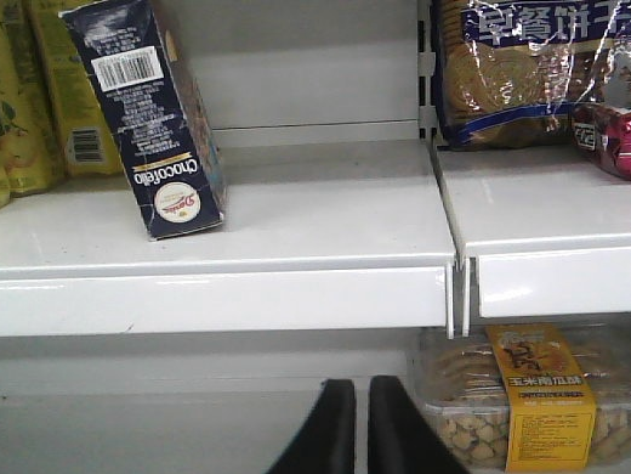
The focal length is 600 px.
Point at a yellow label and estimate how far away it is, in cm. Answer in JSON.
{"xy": [547, 389], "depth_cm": 53.7}
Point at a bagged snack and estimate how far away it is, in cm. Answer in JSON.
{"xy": [518, 61], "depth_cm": 47.9}
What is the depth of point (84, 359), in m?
0.741
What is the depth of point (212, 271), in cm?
29.9
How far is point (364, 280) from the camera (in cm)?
28.7
